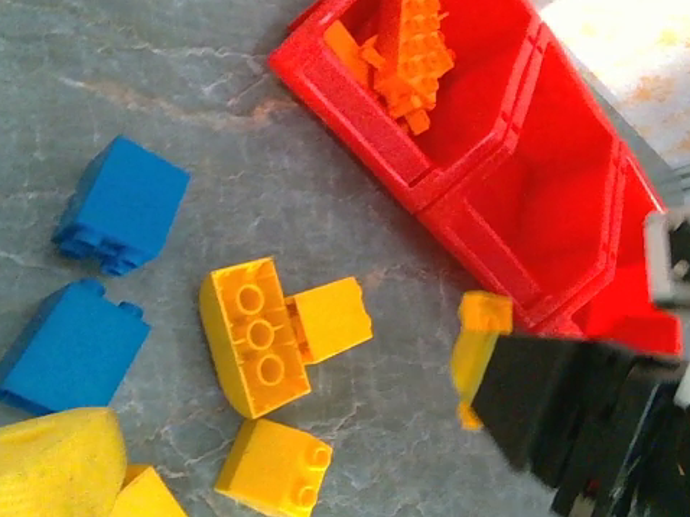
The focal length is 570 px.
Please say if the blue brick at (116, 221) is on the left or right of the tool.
left
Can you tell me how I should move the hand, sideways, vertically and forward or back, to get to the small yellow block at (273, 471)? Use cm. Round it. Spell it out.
five centimetres to the left; twelve centimetres down; ten centimetres forward
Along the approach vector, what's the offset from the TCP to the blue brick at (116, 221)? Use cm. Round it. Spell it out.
twelve centimetres
